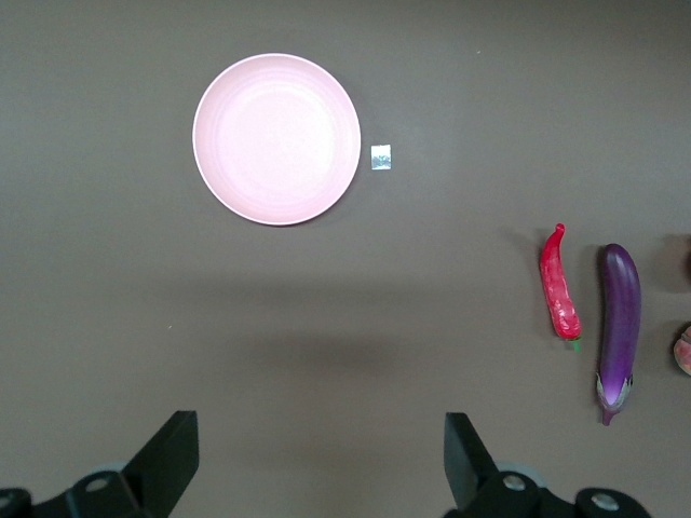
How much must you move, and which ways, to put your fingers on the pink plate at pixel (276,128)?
left: 0.079 metres / up: 0.197 metres / forward: 0.367 metres
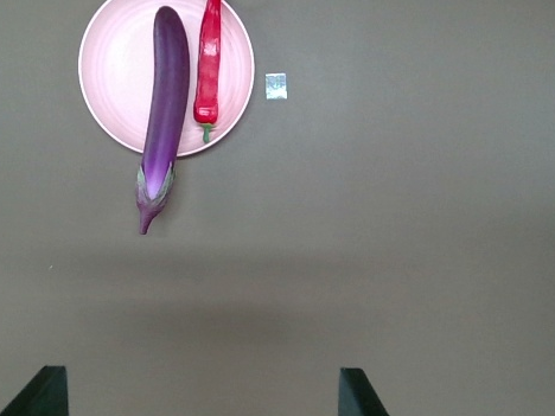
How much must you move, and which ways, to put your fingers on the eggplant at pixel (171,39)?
left: 0.056 metres / up: 0.208 metres / forward: 0.340 metres
